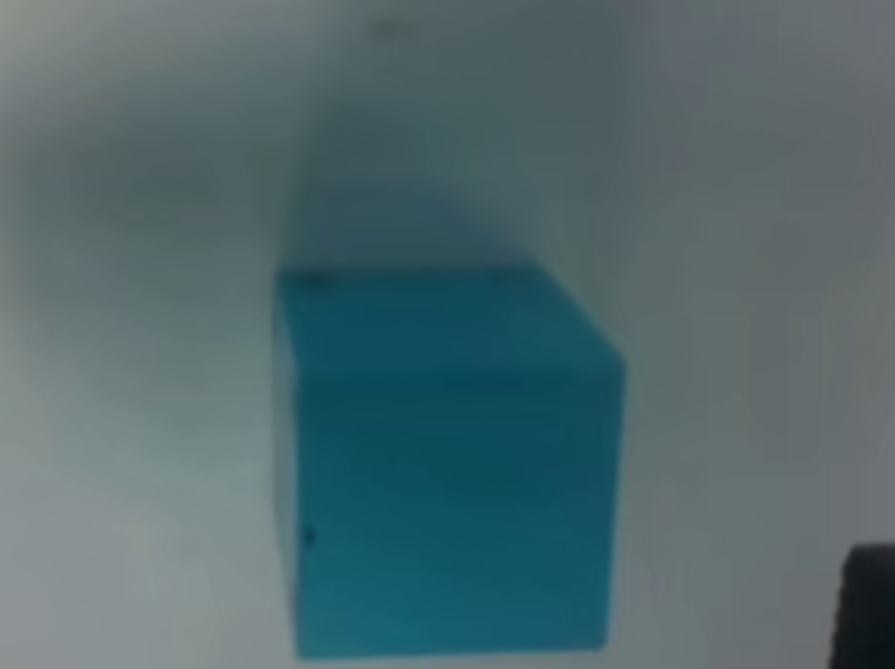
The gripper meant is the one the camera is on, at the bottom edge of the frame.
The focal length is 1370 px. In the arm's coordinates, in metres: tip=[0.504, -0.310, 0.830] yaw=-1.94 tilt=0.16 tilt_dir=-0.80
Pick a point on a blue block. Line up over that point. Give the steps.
Blue block: at (449, 399)
Spot straight below the gripper: (285, 485)
Offset right in the picture ≈ 0.019 m
Offset up in the picture ≈ 0.009 m
Picture right, in the arm's axes = (cos(yaw), sin(yaw)) = (cos(-1.94), sin(-1.94)) = (-0.361, -0.933)
Picture up, in the arm's axes = (-sin(yaw), cos(yaw)) = (0.933, -0.361)
Move = offset right × picture right + offset up × picture up = 0.019 × (-0.361, -0.933) + 0.009 × (0.933, -0.361) = (0.002, -0.021) m
Target = tip + move = (0.504, -0.310) + (0.002, -0.021) = (0.506, -0.331) m
Length of the move = √(0.002² + (-0.021)²) = 0.021 m
Lined up before the move (within 0.02 m)? 0.021 ≥ 0.02, so no
